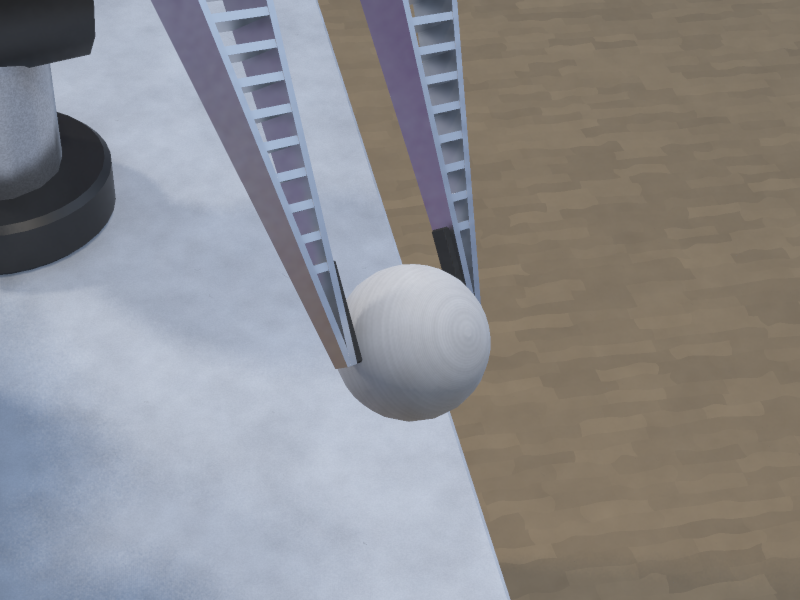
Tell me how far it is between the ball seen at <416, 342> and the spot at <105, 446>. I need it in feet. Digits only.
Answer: 1.5
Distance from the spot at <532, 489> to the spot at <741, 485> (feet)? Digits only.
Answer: 0.9
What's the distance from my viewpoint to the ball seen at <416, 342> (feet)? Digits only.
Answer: 1.4
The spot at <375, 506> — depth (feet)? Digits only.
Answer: 2.7
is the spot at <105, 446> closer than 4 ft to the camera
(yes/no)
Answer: Yes
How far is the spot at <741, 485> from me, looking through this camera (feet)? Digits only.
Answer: 6.8
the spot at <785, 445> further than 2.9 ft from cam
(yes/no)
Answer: Yes
